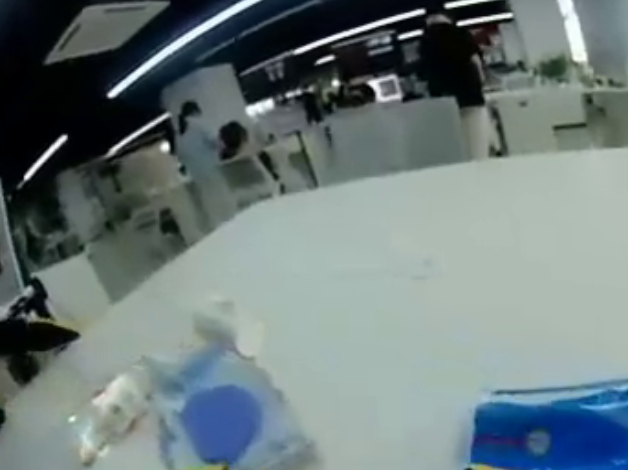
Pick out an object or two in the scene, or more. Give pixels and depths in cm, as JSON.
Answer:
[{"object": "bottle", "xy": [110, 412], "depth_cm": 34.5}, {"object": "bag", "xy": [220, 421], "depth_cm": 32.0}, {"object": "packet", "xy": [564, 441], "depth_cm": 17.8}]

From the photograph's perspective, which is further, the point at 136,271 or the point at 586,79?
the point at 136,271

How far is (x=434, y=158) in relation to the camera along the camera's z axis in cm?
120.0

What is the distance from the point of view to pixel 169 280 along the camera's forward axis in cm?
84.1

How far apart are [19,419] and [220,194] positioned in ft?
10.90

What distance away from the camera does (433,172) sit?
0.95 meters

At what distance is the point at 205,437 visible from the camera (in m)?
0.30

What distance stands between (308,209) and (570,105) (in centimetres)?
419.8

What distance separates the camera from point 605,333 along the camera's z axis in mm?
265

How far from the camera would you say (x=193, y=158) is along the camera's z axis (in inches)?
146.57

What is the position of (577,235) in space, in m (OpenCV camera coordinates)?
(0.353, -0.013, 0.438)

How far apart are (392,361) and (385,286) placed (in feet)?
0.49

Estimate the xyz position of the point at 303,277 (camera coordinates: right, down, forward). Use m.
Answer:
(-0.017, 0.065, 0.599)

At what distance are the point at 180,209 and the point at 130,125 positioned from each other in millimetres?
1624

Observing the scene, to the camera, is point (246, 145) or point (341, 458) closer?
point (341, 458)

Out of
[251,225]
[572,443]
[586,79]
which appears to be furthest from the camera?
[586,79]

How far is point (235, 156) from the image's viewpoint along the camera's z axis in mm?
2924

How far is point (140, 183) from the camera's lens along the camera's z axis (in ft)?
16.71
